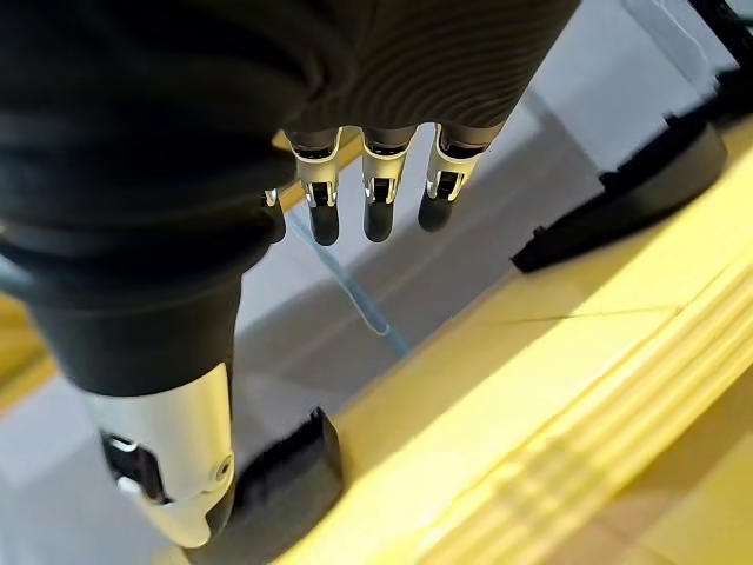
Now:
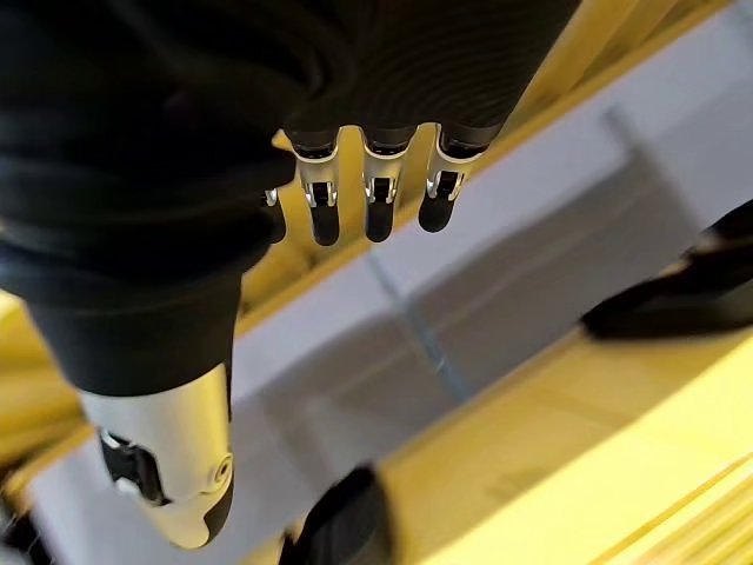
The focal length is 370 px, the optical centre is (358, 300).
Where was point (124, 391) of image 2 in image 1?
on the gripper
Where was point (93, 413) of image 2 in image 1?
on the gripper
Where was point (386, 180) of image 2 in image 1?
on the gripper
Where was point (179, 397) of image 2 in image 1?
on the gripper
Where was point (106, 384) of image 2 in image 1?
on the gripper
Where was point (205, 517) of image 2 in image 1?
on the gripper
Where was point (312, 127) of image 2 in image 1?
on the gripper
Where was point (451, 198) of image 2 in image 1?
on the gripper
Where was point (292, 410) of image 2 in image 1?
hidden
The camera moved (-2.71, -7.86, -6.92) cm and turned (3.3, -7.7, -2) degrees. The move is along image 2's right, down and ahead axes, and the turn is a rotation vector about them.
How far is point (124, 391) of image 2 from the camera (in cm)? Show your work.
In image 1: it moves with the camera, so can't triangulate
Estimated depth ~ 7.3 cm
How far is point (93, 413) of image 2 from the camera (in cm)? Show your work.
In image 1: it moves with the camera, so can't triangulate
Estimated depth ~ 7.7 cm
